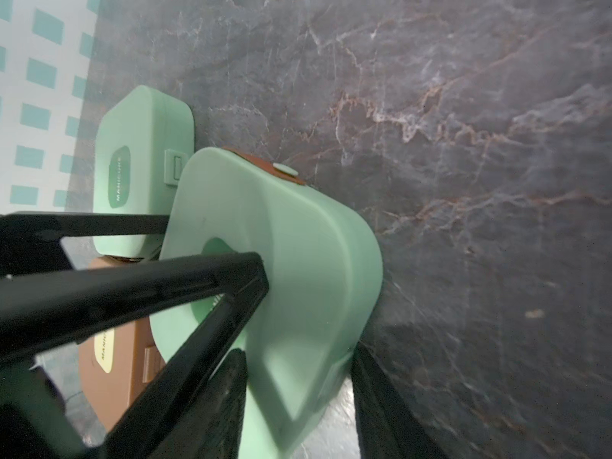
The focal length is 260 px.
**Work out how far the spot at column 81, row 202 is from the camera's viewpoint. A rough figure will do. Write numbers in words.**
thirteen inches

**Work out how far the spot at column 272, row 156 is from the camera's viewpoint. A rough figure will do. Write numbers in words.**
five inches

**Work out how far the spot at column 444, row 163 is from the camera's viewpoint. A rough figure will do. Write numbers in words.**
four inches

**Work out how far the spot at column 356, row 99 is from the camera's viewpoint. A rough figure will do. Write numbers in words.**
four inches

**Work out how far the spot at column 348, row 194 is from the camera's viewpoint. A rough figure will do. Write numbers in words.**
four inches

